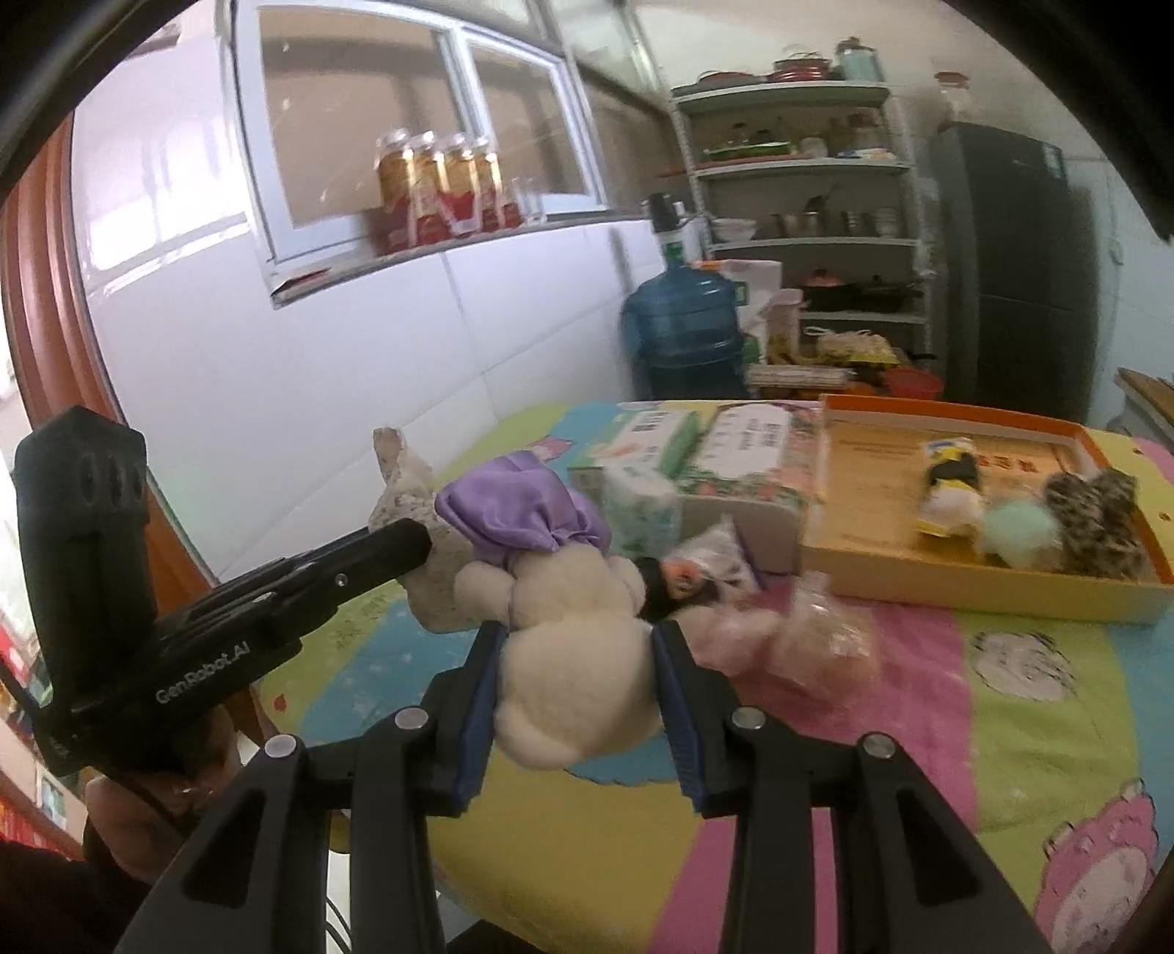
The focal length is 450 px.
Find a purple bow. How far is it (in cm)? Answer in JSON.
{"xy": [513, 507], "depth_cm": 13.2}
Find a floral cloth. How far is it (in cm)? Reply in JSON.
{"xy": [410, 507], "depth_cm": 17.3}
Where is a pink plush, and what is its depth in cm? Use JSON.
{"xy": [742, 632], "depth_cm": 18.9}
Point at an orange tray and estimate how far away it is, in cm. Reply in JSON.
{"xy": [866, 572], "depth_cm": 20.9}
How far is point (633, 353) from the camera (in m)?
1.075
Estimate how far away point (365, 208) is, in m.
0.476
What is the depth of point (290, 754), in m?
0.061
